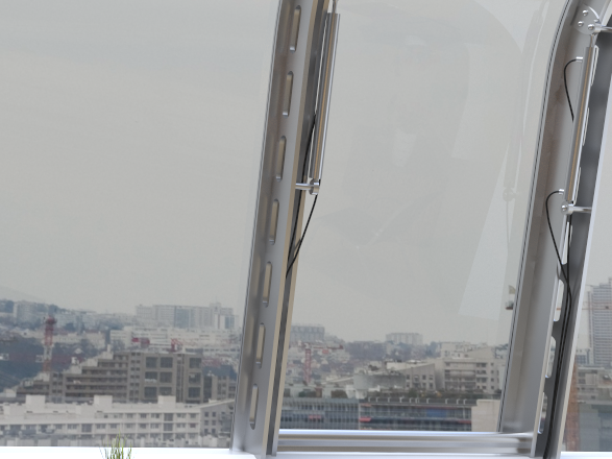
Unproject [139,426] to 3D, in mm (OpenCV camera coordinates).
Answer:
(-798, 941, 4404)

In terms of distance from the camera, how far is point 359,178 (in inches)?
180

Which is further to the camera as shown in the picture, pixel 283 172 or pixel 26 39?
pixel 283 172

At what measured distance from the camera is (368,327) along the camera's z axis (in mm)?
4707

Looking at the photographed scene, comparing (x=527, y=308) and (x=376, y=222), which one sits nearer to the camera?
(x=376, y=222)

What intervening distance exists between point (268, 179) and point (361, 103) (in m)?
0.60

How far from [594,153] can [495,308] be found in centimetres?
93

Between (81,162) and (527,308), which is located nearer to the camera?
(81,162)

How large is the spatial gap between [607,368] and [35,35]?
3.46 m

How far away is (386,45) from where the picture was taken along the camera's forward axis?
451 centimetres

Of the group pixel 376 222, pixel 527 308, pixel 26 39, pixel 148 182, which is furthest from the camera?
pixel 527 308

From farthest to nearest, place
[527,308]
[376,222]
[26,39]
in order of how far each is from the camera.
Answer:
[527,308] > [376,222] > [26,39]

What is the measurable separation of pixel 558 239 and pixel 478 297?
19.6 inches

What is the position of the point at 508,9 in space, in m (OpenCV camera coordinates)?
(0.99, -1.08, 4.62)

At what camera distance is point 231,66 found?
428 cm

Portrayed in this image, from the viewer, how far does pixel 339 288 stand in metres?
4.63

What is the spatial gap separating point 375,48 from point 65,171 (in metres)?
1.60

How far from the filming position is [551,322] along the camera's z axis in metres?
4.77

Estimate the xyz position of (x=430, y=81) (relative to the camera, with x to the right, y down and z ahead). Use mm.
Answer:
(608, -728, 4610)

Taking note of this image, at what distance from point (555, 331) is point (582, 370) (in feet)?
1.42

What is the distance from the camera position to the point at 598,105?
182 inches

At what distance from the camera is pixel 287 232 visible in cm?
415

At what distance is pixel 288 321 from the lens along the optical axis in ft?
14.2
